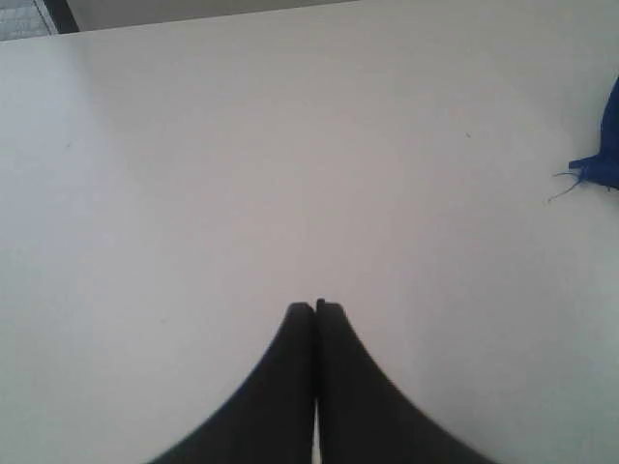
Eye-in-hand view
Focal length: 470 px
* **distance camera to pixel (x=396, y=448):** 62 millimeters
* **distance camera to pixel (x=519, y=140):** 387 millimeters
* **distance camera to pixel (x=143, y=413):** 239 millimeters
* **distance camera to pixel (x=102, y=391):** 250 millimeters
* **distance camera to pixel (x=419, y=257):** 303 millimeters
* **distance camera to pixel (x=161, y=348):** 268 millimeters
